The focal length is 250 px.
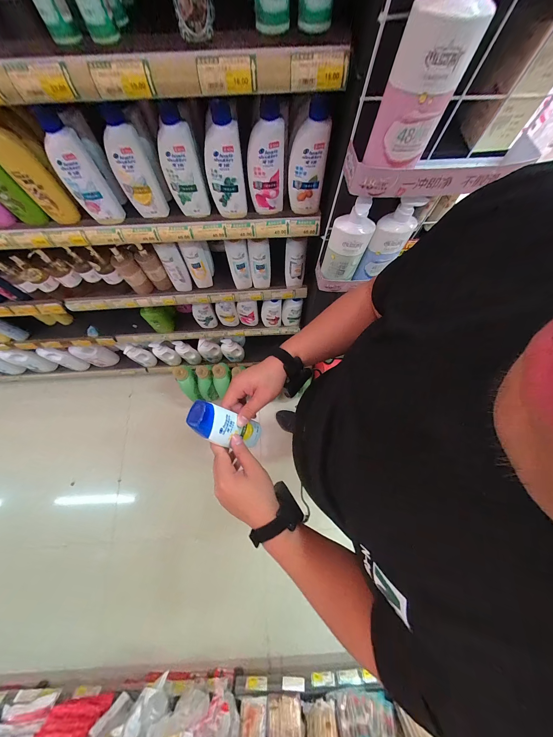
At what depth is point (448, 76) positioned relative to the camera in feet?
1.046

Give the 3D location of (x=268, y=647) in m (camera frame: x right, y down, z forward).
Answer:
(-0.034, 1.262, 1.126)

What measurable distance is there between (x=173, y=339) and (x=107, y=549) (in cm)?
142.1

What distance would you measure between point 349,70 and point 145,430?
6.578ft

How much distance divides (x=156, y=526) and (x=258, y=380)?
1836 mm

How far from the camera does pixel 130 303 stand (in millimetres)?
893

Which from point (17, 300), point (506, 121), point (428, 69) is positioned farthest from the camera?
point (17, 300)

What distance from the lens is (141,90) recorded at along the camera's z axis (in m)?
0.382

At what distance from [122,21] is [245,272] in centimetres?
50.8

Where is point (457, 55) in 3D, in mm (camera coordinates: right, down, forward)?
(219, -379, 302)

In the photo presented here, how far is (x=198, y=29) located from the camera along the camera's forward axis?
34.1cm

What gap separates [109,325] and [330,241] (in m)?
1.078

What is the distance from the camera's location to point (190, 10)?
0.326 m

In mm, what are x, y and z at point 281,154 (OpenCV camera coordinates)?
(10, -432, 503)

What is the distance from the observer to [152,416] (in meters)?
1.690

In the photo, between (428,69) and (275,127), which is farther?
(275,127)

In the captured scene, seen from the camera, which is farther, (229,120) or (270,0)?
(229,120)

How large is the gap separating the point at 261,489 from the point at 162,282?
777mm

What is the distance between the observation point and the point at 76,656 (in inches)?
45.80

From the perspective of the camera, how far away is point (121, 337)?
113.9cm

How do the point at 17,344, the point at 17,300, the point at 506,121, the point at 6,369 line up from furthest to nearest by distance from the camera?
the point at 6,369, the point at 17,344, the point at 17,300, the point at 506,121

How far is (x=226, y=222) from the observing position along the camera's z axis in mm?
611

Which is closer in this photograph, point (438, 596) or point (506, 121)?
point (438, 596)
